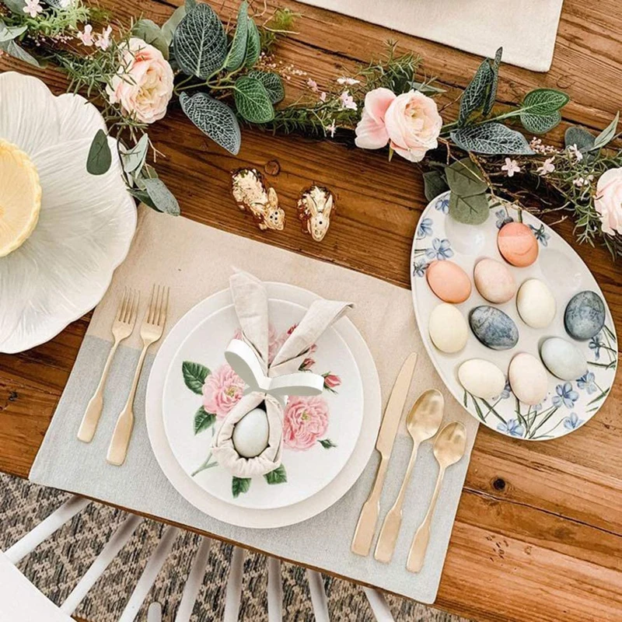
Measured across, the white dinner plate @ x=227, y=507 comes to 279 millimetres.
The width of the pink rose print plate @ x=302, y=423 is 229 millimetres.
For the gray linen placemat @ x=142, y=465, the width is 470 millimetres.
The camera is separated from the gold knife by 1173 millimetres.
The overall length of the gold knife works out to 244 millimetres.
